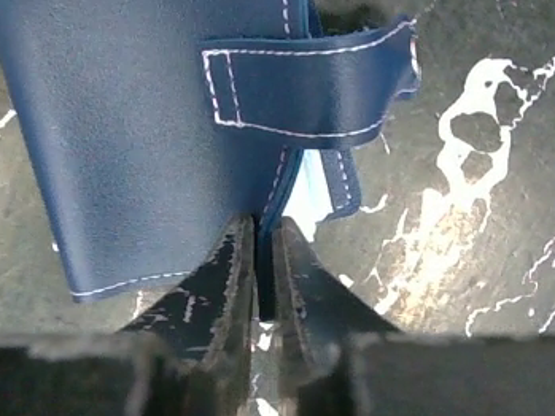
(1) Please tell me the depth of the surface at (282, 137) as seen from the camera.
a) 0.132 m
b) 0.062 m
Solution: a)
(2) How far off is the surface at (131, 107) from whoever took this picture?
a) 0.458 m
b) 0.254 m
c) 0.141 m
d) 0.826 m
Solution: c)
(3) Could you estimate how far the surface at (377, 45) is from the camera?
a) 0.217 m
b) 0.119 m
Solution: b)
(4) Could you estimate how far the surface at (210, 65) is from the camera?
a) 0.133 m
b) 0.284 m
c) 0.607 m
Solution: a)
